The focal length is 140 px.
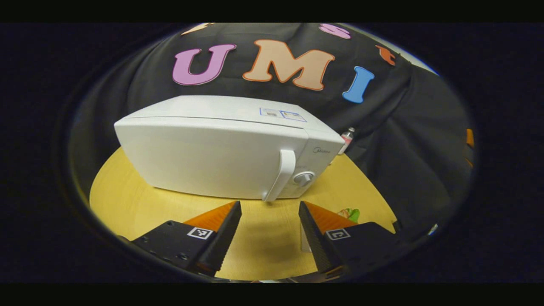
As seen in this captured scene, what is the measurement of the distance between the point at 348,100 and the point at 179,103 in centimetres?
64.6

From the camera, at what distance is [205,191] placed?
0.827ft

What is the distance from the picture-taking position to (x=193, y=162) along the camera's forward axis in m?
0.189

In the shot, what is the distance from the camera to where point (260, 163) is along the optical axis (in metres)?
0.207

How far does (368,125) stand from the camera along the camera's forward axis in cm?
56.2

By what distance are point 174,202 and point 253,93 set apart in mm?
516

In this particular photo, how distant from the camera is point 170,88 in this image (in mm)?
430

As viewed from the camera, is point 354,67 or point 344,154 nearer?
point 354,67

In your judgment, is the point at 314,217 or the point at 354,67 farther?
the point at 354,67

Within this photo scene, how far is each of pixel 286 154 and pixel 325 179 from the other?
0.306m

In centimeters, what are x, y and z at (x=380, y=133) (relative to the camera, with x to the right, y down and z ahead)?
(58.7, -13.3, 55.4)

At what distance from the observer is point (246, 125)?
0.547 feet

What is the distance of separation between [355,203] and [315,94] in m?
0.513

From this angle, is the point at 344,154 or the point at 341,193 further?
the point at 344,154

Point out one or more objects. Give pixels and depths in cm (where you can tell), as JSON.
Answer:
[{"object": "wooden table", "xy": [127, 204]}, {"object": "microwave oven", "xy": [221, 148], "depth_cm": 17.7}]

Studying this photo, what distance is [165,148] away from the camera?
162 millimetres

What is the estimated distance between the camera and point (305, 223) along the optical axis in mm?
108

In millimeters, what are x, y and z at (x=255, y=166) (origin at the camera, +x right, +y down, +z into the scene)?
(-26, 21, 211)
